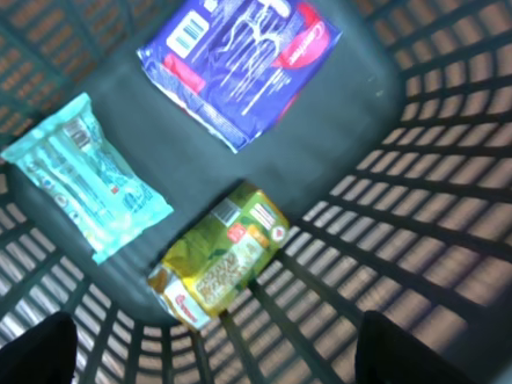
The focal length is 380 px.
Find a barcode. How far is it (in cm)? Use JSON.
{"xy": [189, 33], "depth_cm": 29.5}
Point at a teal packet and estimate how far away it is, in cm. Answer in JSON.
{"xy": [73, 164], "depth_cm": 32.5}
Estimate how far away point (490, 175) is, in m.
0.232
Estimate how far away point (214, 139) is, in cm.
36.3
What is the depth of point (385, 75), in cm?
37.3
